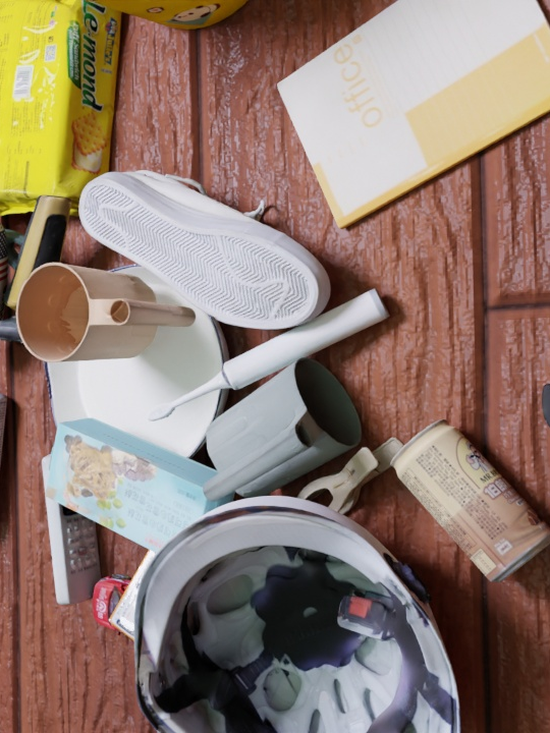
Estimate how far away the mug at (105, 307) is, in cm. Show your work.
Edge pixels: (16, 313), (195, 313)
Actual size: about 15.6 cm
Size in the image = 195 - 16 = 179 px
Focal length: about 930 px
Depth = focal length * actual size / size in the image = 930 * 15.6 / 179 = 81.1 cm
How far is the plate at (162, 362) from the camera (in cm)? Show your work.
Edge pixels: (158, 278), (54, 423)
Actual size: about 17.0 cm
Size in the image = sqrt((158 - 54)^2 + (423 - 278)^2) = 178 px
Depth = focal length * actual size / size in the image = 930 * 17.0 / 178 = 88.8 cm
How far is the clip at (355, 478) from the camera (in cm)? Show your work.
Edge pixels: (305, 499), (396, 438)
Actual size: about 9.0 cm
Size in the image = sqrt((396 - 305)^2 + (499 - 438)^2) = 110 px
Depth = focal length * actual size / size in the image = 930 * 9.0 / 110 = 76.1 cm
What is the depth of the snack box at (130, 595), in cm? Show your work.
Edge pixels: (208, 501), (120, 631)
Actual size: about 14.1 cm
Size in the image = sqrt((208 - 120)^2 + (631 - 501)^2) = 157 px
Depth = focal length * actual size / size in the image = 930 * 14.1 / 157 = 83.5 cm
